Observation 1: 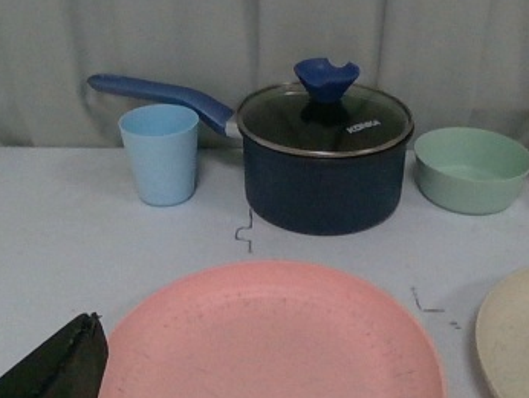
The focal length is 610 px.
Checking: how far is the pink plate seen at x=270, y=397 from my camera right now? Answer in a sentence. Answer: Measured from the camera, the pink plate seen at x=270, y=397 is 40.9 centimeters away.
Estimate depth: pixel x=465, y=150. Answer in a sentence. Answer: Measured from the camera, pixel x=465, y=150 is 66.1 centimeters away.
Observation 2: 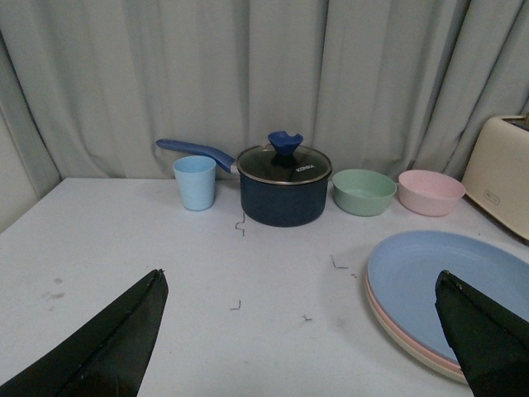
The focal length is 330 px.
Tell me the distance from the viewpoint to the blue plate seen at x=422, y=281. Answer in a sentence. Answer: The blue plate seen at x=422, y=281 lies at roughly 44.9 centimeters from the camera.
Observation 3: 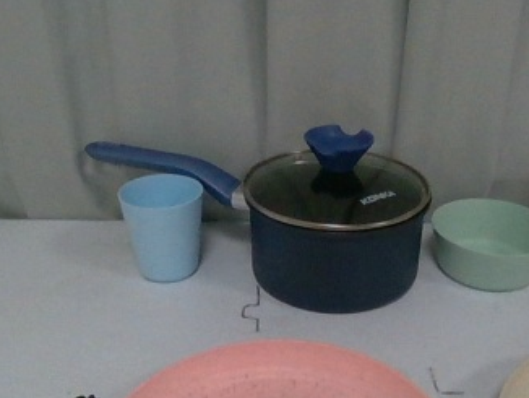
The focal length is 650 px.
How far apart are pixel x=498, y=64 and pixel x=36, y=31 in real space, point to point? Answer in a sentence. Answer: Pixel x=498, y=64 and pixel x=36, y=31 are 41.7 centimeters apart.
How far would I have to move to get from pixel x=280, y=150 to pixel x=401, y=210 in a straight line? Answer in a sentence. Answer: The segment joining pixel x=280, y=150 and pixel x=401, y=210 has a length of 16.4 centimeters.
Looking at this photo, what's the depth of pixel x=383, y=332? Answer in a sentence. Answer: The distance from the camera to pixel x=383, y=332 is 53.9 centimeters.
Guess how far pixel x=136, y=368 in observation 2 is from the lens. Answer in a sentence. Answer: The depth of pixel x=136, y=368 in observation 2 is 8.4 centimeters.
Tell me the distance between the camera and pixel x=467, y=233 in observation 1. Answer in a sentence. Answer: Pixel x=467, y=233 in observation 1 has a depth from the camera of 57.6 centimeters.
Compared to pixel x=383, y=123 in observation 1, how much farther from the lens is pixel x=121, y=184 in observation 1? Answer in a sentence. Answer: The additional distance from the camera to pixel x=121, y=184 in observation 1, beyond pixel x=383, y=123 in observation 1, is 9.8 centimeters.
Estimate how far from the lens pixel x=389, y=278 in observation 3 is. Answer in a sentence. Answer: Pixel x=389, y=278 in observation 3 has a depth from the camera of 55.7 centimeters.
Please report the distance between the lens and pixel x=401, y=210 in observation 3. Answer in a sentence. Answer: The depth of pixel x=401, y=210 in observation 3 is 53.7 centimeters.
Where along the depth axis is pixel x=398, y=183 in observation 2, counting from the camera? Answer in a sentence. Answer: From where the picture was taken, pixel x=398, y=183 in observation 2 is about 69.9 centimeters away.
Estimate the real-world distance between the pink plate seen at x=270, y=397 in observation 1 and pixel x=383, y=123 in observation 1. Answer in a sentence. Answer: In the real scene, the pink plate seen at x=270, y=397 in observation 1 and pixel x=383, y=123 in observation 1 are separated by 26.9 centimeters, point to point.
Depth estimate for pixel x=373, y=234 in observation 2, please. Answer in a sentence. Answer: The depth at pixel x=373, y=234 in observation 2 is 55.7 centimeters.
